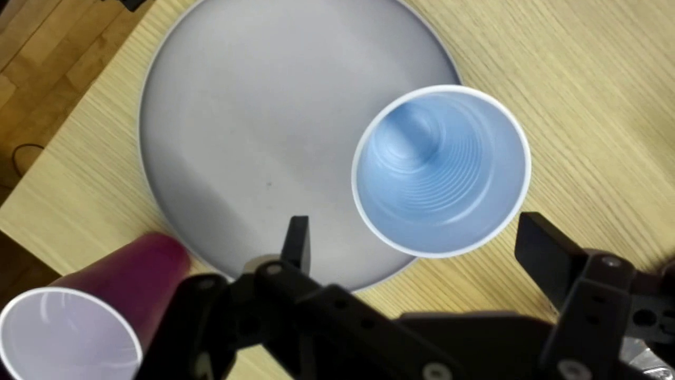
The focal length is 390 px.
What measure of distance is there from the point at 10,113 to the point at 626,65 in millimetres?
1563

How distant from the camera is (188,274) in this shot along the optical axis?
35.1 centimetres

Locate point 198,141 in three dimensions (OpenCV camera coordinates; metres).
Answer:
(-0.119, -0.041, 0.323)

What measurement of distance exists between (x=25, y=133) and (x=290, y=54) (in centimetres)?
134.5

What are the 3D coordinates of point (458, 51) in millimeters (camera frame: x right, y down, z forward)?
(91, -107, 298)

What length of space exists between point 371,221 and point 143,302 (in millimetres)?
166

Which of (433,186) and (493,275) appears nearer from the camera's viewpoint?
(433,186)

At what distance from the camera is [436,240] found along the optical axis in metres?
0.240

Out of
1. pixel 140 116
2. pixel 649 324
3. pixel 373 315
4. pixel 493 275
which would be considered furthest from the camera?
pixel 493 275

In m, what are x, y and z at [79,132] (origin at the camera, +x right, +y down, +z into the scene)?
(-0.222, -0.049, 0.329)

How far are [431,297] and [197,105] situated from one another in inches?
10.51

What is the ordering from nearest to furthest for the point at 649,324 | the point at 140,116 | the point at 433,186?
the point at 649,324, the point at 433,186, the point at 140,116

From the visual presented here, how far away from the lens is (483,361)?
8.4cm

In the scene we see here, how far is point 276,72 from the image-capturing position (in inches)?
12.03

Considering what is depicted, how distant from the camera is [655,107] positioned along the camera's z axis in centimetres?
30.4

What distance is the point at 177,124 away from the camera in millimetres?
319

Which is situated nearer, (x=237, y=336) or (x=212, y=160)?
(x=237, y=336)

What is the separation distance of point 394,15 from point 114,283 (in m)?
0.268

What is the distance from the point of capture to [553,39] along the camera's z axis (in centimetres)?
29.3

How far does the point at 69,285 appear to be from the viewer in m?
0.237

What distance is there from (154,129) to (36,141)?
48.75 inches

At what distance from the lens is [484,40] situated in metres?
0.295
